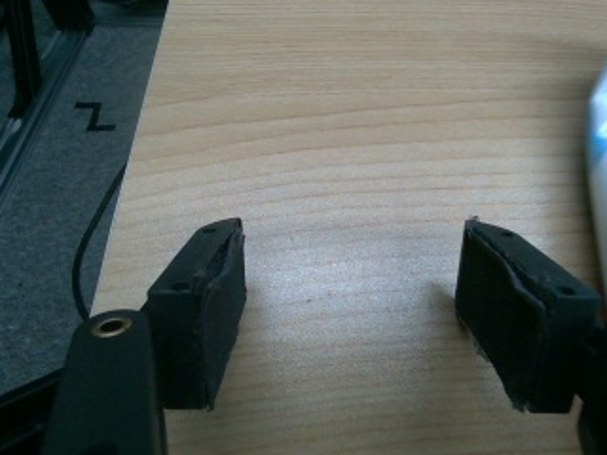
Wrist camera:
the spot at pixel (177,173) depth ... 13.0 centimetres
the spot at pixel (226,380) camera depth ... 10.0 centimetres
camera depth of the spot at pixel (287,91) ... 14.8 centimetres
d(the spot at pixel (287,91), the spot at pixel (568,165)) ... 9.7 centimetres
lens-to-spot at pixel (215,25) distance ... 16.8 centimetres
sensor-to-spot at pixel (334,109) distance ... 14.3 centimetres
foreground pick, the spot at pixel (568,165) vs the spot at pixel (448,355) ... the spot at pixel (448,355)
